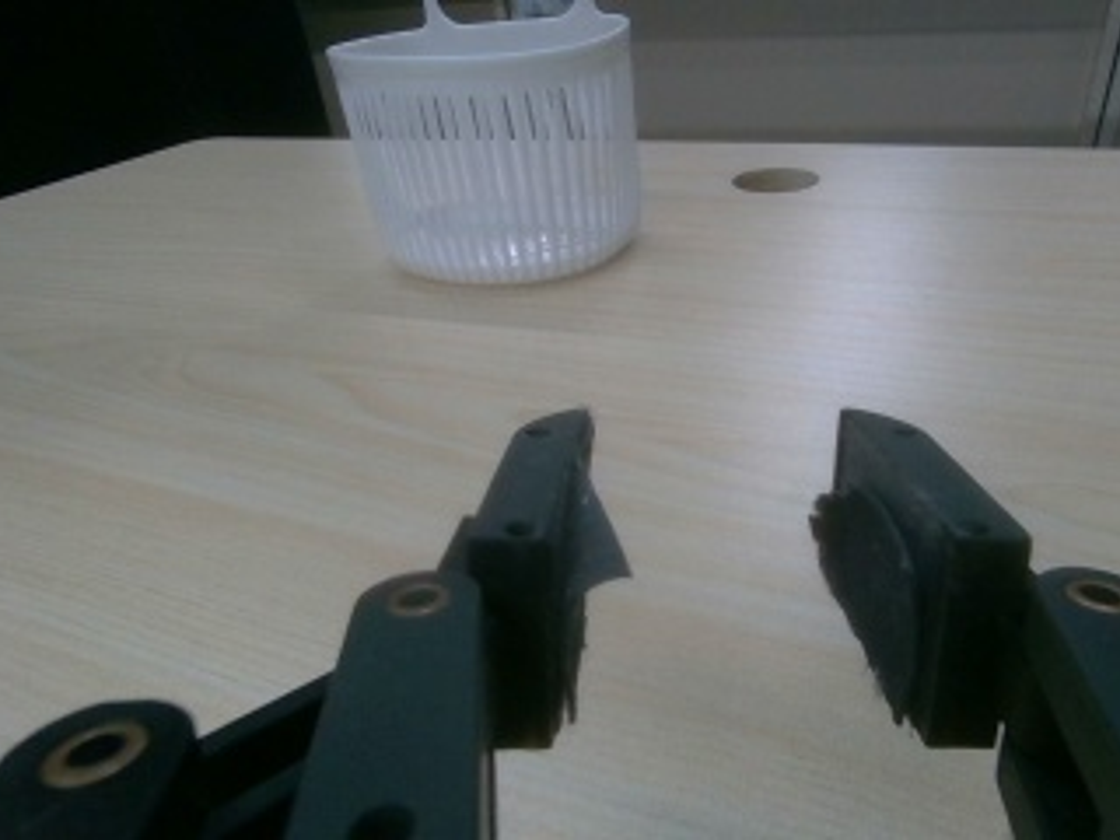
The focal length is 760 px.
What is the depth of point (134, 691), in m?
0.167
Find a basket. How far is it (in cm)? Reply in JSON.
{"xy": [498, 148], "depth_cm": 29.8}
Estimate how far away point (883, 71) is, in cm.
147.4
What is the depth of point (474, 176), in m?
0.307
